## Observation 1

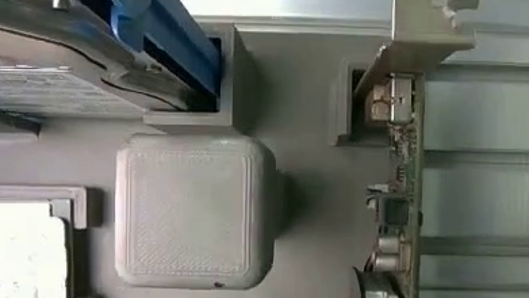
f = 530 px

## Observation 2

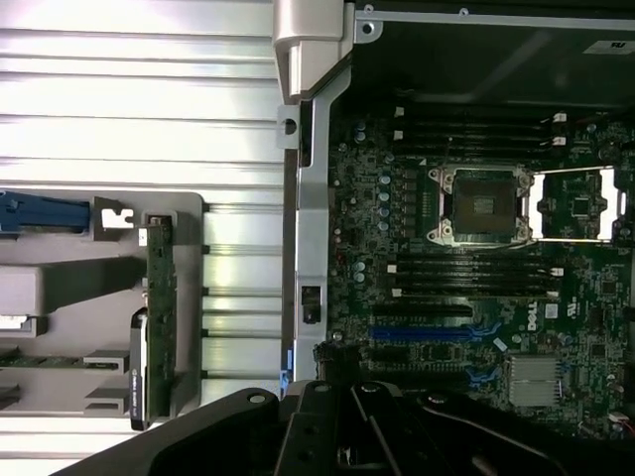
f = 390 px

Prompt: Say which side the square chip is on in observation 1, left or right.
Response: left

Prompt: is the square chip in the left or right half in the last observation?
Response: right

